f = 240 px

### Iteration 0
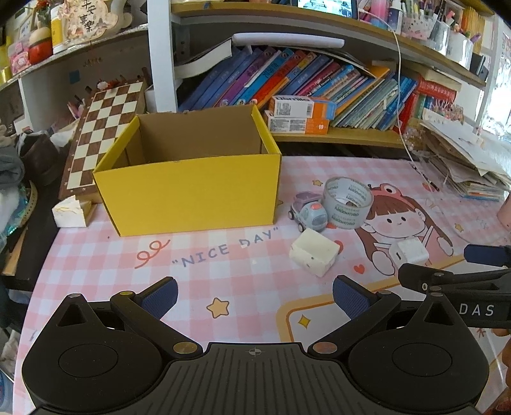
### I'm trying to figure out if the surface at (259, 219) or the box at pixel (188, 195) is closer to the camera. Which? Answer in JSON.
{"value": "box at pixel (188, 195)"}

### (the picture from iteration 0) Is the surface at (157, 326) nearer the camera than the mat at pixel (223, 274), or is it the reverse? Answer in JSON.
{"value": "surface at (157, 326)"}


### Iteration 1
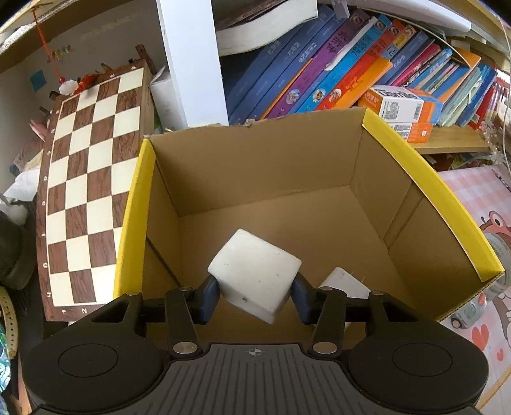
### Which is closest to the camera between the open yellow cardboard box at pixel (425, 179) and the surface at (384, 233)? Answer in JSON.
{"value": "open yellow cardboard box at pixel (425, 179)"}


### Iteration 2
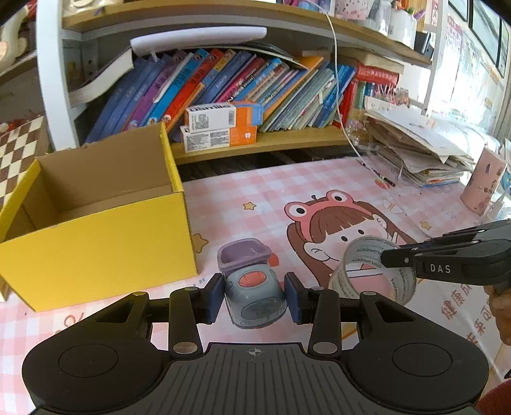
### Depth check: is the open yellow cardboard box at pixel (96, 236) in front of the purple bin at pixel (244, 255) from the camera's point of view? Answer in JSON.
{"value": false}


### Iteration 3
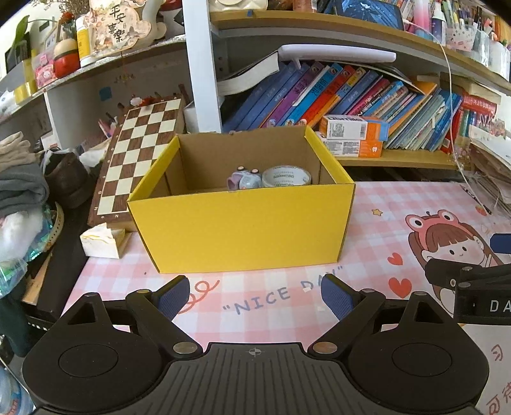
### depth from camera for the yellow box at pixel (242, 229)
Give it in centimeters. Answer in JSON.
{"value_cm": 25}

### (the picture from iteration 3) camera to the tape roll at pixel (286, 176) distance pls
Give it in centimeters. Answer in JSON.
{"value_cm": 43}

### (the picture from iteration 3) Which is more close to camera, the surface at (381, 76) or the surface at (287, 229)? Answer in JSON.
{"value": "surface at (287, 229)"}

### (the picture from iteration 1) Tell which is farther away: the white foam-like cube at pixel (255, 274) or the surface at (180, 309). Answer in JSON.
{"value": "white foam-like cube at pixel (255, 274)"}

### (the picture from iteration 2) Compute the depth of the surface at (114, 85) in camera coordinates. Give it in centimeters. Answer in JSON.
{"value_cm": 34}

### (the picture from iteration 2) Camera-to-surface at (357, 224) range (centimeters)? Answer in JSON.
{"value_cm": 36}

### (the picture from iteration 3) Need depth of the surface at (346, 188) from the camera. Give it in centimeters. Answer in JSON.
{"value_cm": 23}

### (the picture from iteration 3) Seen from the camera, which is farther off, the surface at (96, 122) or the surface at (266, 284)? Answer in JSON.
{"value": "surface at (96, 122)"}

